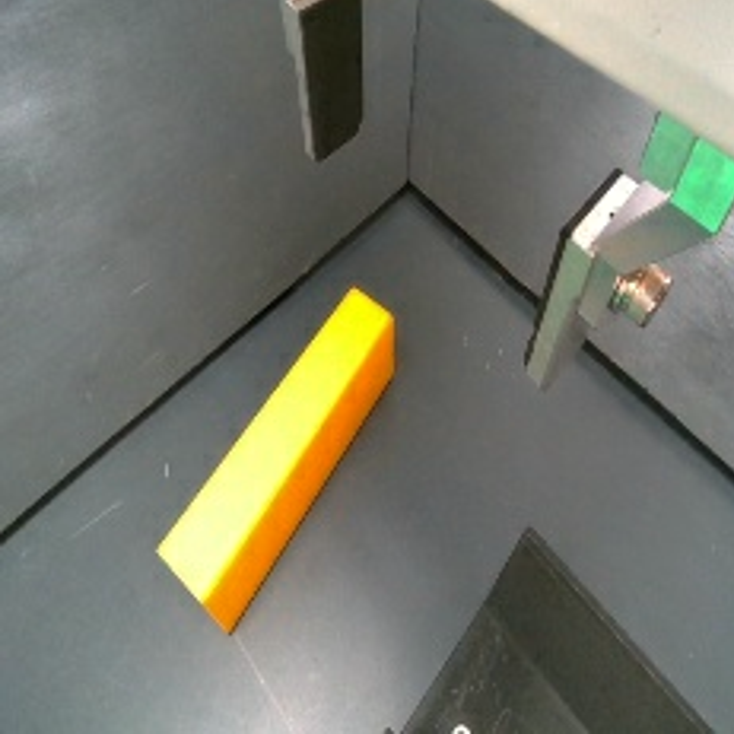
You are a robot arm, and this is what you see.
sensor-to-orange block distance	0.236 meters
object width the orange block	0.052 meters
